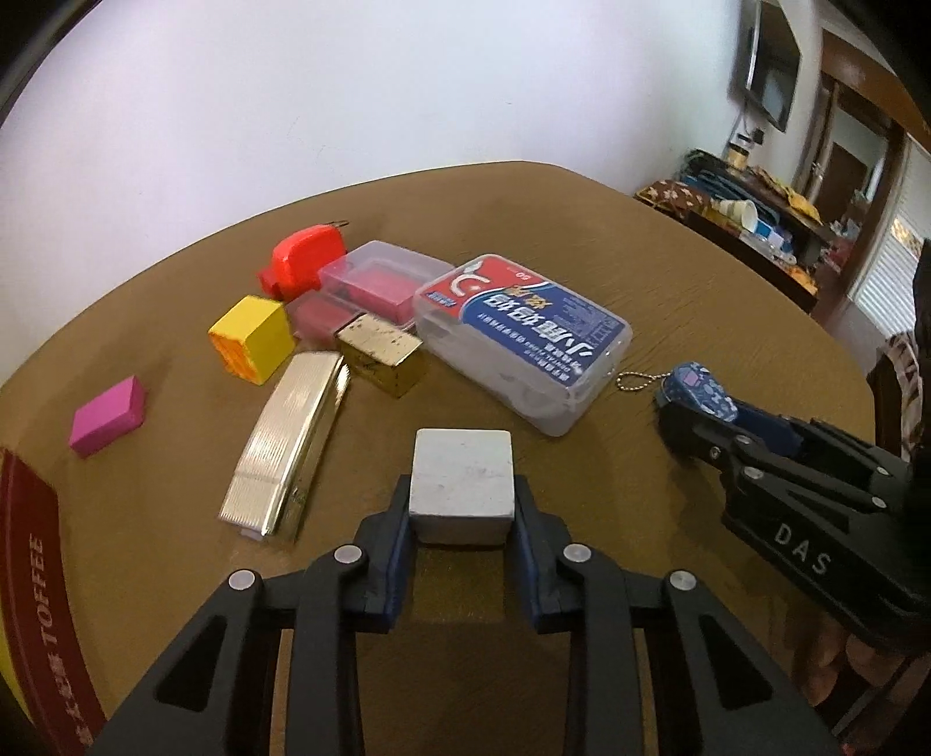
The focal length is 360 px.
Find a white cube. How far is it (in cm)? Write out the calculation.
Position in the image: (463, 477)
Edges: (410, 486), (514, 489)
Size in the image = sqrt((514 - 410)**2 + (489 - 486)**2) = 104 px
Physical size ~ 2.8 cm
Distance = focal length * physical size / size in the image = 360 * 2.8 / 104 = 9.7 cm
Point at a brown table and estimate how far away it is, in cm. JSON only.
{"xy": [670, 261], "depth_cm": 26.5}
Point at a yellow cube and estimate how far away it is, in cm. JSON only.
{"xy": [253, 337], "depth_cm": 14.0}
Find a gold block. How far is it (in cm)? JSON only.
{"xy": [382, 351], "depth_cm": 14.5}
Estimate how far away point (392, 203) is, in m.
0.307
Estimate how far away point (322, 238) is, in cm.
17.3
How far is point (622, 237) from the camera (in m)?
0.284
